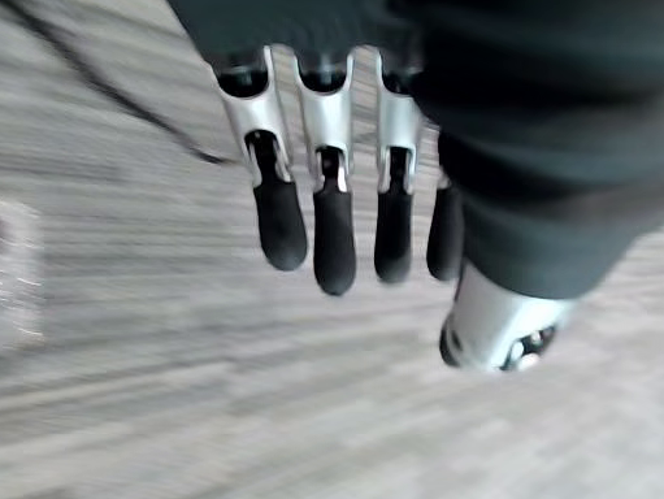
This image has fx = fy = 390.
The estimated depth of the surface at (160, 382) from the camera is 62.8 centimeters.
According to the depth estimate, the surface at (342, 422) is 84.3 centimeters from the camera.
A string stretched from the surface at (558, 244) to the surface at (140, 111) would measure 62.0 centimeters.
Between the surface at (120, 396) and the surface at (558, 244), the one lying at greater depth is the surface at (120, 396).
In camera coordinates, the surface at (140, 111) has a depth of 57.6 centimeters.
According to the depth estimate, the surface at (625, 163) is 5.7 centimeters from the camera.
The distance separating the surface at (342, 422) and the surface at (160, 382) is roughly 39.3 centimeters.
